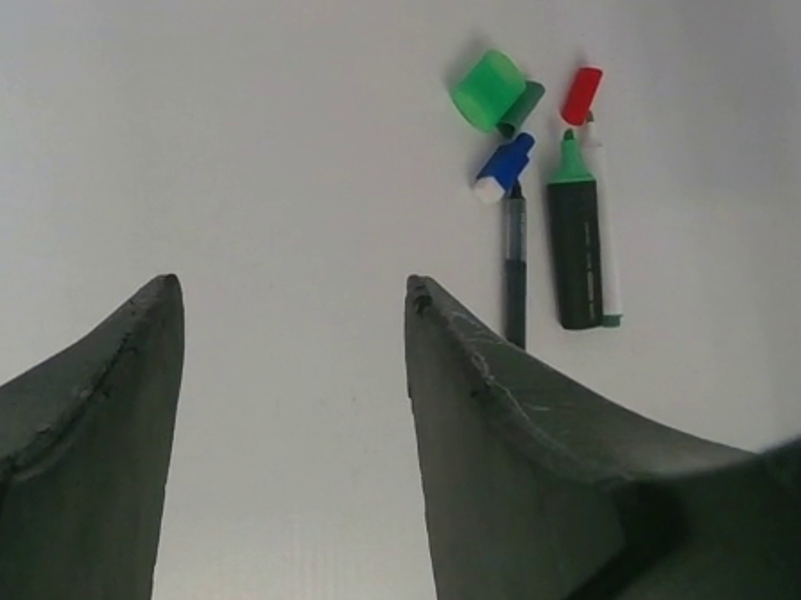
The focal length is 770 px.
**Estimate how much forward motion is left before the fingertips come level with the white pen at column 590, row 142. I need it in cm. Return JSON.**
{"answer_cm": 19.2}

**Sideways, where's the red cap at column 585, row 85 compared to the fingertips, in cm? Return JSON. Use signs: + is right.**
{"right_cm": 14.8}

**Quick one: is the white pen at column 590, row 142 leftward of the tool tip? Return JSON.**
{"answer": false}

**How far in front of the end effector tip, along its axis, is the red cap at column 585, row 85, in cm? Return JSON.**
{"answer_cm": 21.5}

